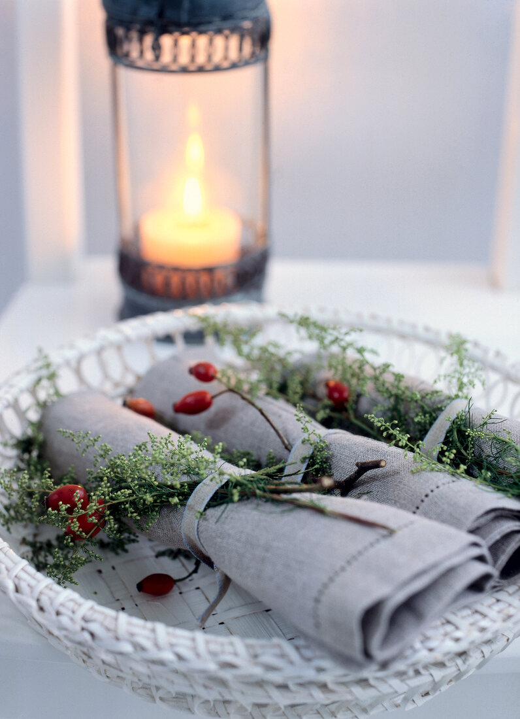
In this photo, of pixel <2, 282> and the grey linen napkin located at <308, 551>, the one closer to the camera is the grey linen napkin located at <308, 551>.
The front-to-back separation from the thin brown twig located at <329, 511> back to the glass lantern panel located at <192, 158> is 36.2 cm.
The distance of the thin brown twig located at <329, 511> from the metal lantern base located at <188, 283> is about 38.2 cm.
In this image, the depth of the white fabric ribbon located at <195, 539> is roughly 56.6 cm.
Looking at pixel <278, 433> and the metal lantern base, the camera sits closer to pixel <278, 433>.
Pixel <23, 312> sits 94.9 cm from the camera.
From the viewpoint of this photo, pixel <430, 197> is 109.7 cm away.
